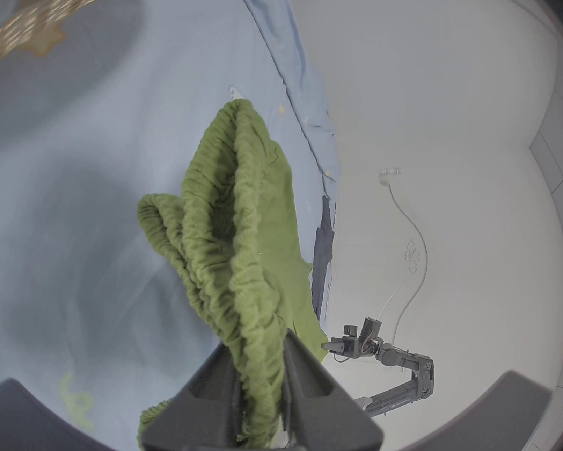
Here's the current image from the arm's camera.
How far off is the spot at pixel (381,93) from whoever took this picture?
124.9 centimeters
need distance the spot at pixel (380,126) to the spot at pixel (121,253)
211.2 centimeters
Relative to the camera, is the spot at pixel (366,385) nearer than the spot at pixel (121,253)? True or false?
false
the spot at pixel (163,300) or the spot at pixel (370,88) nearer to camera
the spot at pixel (163,300)
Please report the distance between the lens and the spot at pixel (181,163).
13.6 centimeters
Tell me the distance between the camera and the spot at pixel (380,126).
158.8 centimeters
